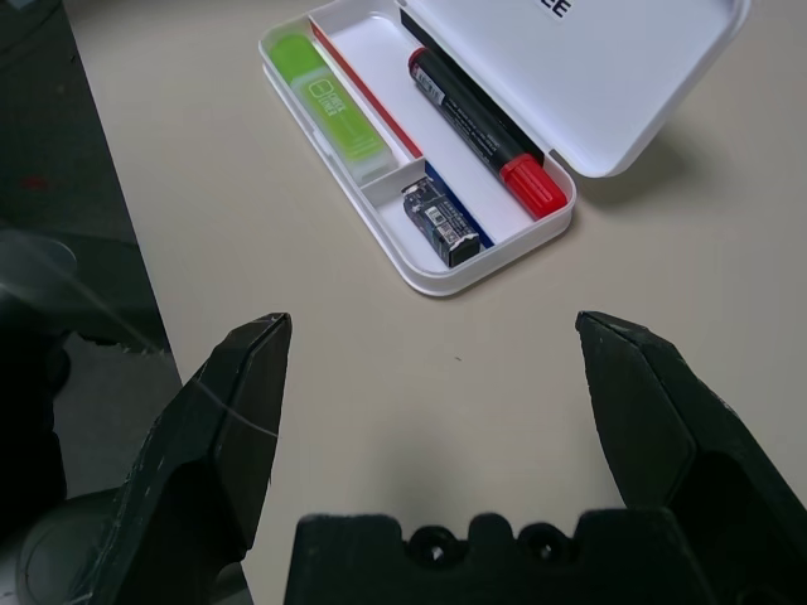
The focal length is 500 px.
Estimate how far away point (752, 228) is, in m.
0.218
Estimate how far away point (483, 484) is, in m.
0.178
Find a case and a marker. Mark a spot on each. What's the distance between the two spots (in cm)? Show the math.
Case: pixel (589, 74), depth ≈ 20.5 cm
Marker: pixel (508, 160), depth ≈ 22.3 cm
Difference in the image plane ≈ 4.3 cm
Depth difference = 22.3 − 20.5 = 1.8 cm
Straight-line distance = √(difference in the image plane² + depth difference²) = √(4.3² + 1.8²) = 4.7 cm
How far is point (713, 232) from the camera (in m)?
0.218
